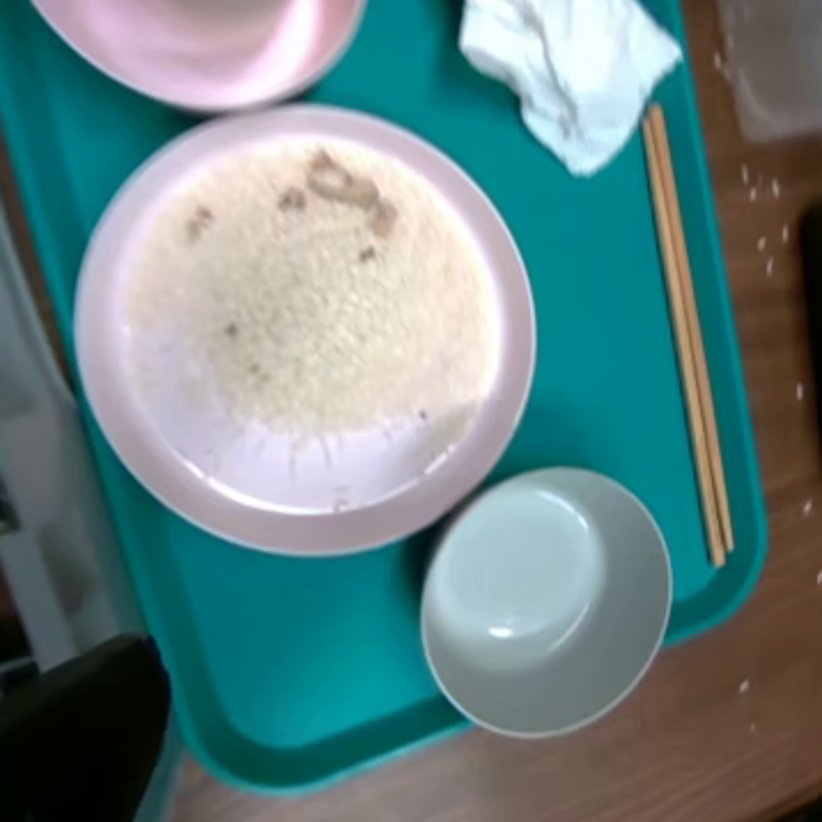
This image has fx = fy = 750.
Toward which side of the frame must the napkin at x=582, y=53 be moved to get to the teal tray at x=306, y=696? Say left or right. left
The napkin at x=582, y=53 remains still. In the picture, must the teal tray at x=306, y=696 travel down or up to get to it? up
